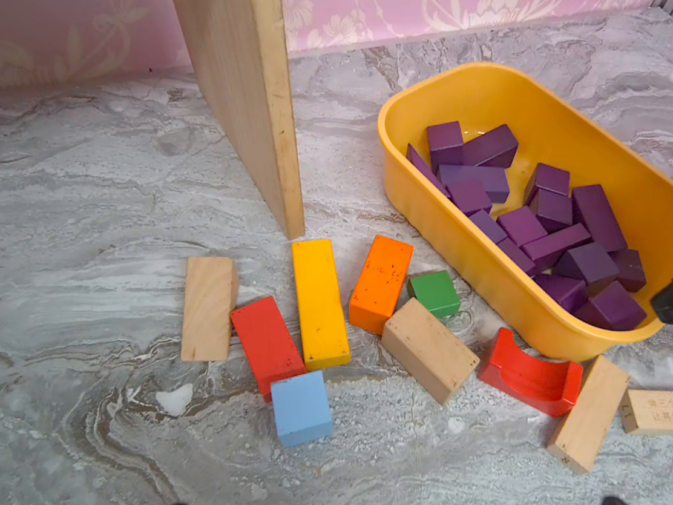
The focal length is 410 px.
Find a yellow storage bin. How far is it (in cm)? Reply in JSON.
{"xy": [483, 95], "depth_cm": 37.6}
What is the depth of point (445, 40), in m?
0.499
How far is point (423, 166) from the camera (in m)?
0.335
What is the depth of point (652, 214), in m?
0.327
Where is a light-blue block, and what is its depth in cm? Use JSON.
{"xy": [302, 410], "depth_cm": 23.0}
